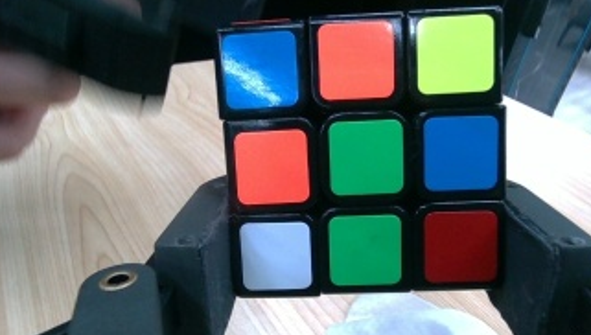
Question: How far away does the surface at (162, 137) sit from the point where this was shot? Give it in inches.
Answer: Roughly 13.6 inches.

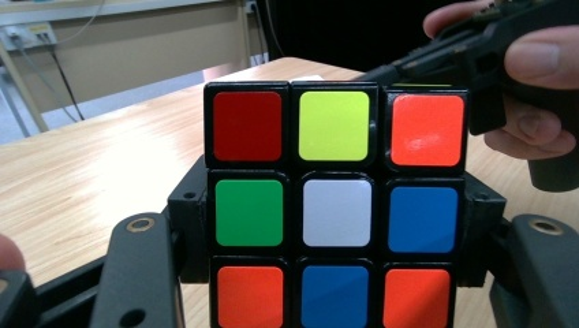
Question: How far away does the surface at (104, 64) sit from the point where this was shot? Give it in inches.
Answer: Roughly 53.2 inches.

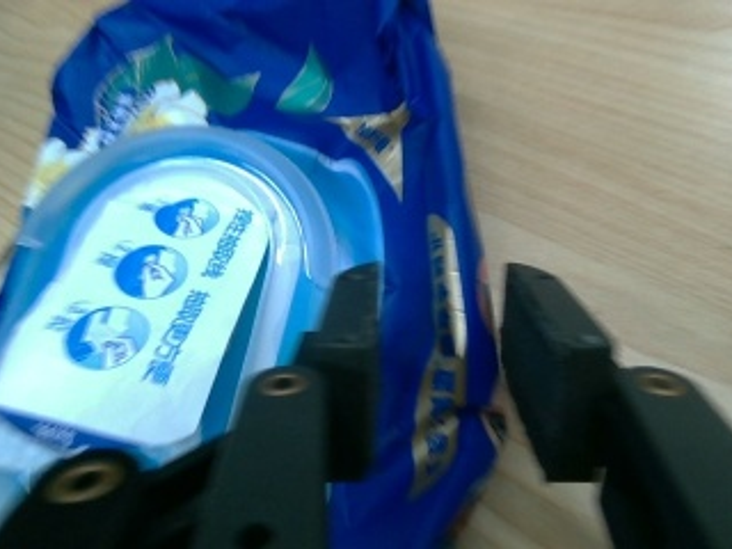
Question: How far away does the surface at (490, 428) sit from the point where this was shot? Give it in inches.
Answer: Roughly 3.6 inches.

